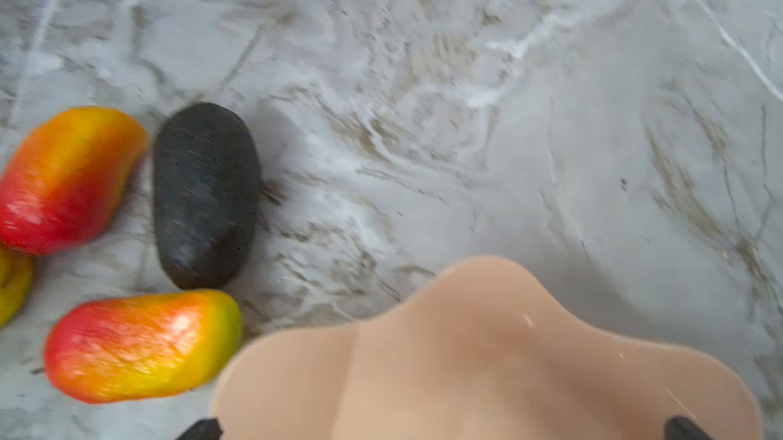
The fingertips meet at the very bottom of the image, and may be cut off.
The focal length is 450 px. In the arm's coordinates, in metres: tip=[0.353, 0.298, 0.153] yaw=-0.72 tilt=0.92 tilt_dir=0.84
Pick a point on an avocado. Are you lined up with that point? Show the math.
Avocado: pixel (206, 150)
Where the gripper would land if lowered vertically: (435, 427)
Gap right in the image ~ -0.113 m
Gap up in the image ~ 0.115 m
Image right, in the arm's axes = (cos(yaw), sin(yaw)) = (cos(-0.72), sin(-0.72)) = (0.752, -0.659)
Image up, in the arm's axes = (-sin(yaw), cos(yaw)) = (0.659, 0.752)
Move = gap right * image right + gap up * image up = -0.113 * (0.752, -0.659) + 0.115 * (0.659, 0.752) = (-0.009, 0.161) m
New position = tip + move = (0.353, 0.298) + (-0.009, 0.161) = (0.344, 0.459) m
Length of the move = sqrt((-0.009)**2 + 0.161**2) = 0.161 m
Lined up (within 0.02 m)? 0.161 >= 0.02, so no
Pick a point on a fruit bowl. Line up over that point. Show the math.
Fruit bowl: pixel (467, 419)
Where the gripper would land if lowered vertically: (435, 427)
Gap right in the image ~ 0.015 m
Gap up in the image ~ 0.003 m
Image right, in the arm's axes = (cos(yaw), sin(yaw)) = (cos(-0.72), sin(-0.72)) = (0.752, -0.659)
Image up, in the arm's axes = (-sin(yaw), cos(yaw)) = (0.659, 0.752)
Move = gap right * image right + gap up * image up = 0.015 * (0.752, -0.659) + 0.003 * (0.659, 0.752) = (0.013, -0.008) m
New position = tip + move = (0.353, 0.298) + (0.013, -0.008) = (0.366, 0.290) m
Length of the move = sqrt(0.013**2 + (-0.008)**2) = 0.015 m
Lined up already (within 0.02 m)? 0.015 < 0.02, so yes
